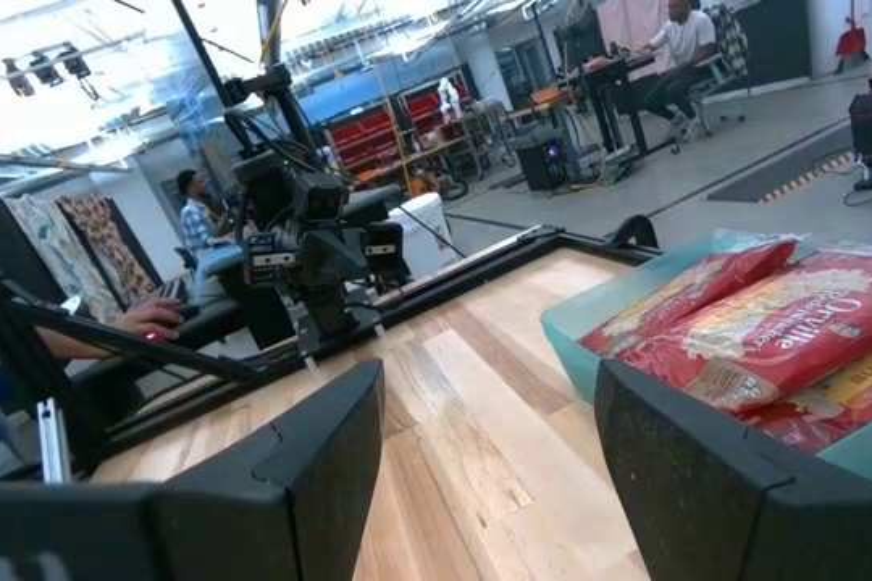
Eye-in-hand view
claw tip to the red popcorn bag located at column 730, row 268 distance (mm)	336
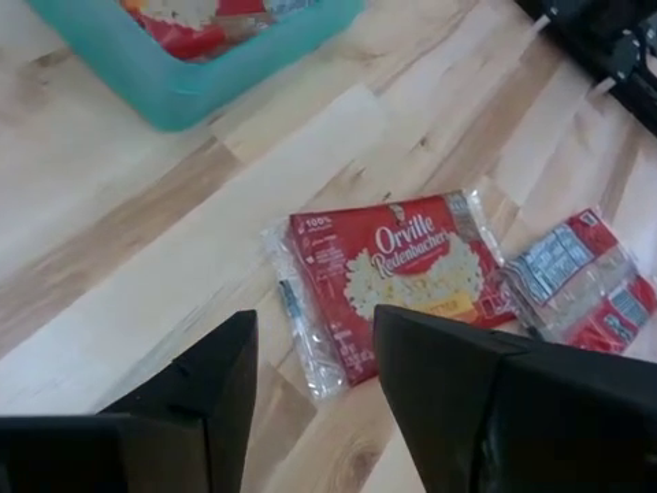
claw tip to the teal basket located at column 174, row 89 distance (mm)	183
